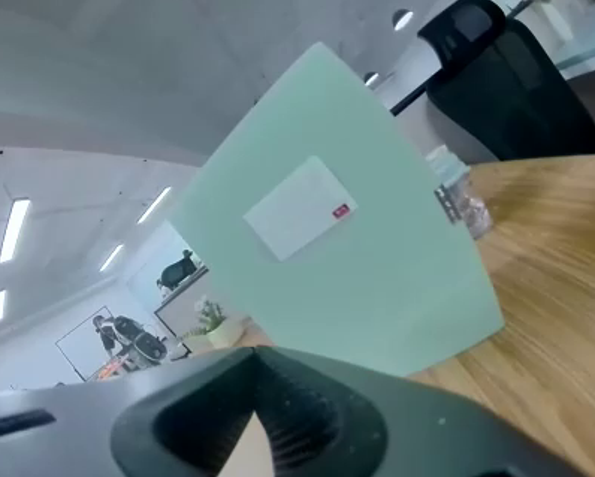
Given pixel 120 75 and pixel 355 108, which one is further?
pixel 120 75

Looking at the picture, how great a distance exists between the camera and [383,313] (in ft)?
0.707

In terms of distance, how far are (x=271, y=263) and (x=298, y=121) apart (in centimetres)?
13.2

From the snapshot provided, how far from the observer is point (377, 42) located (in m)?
4.404

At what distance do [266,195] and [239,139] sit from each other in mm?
55

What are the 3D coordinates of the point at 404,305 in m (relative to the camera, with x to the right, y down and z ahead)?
(0.103, 0.064, 0.208)

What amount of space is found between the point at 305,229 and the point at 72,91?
1.901m

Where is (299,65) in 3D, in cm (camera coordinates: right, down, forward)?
(0.7, -13.7, 15.4)

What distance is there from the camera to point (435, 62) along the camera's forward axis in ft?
14.247

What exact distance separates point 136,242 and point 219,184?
6015mm

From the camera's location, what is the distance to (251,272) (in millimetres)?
230

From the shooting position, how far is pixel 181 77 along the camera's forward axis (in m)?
2.546

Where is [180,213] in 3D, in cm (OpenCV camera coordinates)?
(-12.9, -2.8, 22.5)

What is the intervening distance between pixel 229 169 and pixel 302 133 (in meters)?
0.074

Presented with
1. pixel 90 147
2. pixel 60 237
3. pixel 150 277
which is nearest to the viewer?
pixel 90 147

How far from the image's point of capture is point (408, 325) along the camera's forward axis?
215mm

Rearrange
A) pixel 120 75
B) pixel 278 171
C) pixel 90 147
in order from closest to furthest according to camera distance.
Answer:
pixel 278 171
pixel 90 147
pixel 120 75

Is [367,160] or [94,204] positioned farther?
[94,204]

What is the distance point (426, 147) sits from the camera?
67.6 centimetres

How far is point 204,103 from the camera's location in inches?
132.59

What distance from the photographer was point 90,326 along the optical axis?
3089 mm

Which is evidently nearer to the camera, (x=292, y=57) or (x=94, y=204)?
(x=94, y=204)

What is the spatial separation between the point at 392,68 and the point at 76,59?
6.204 meters
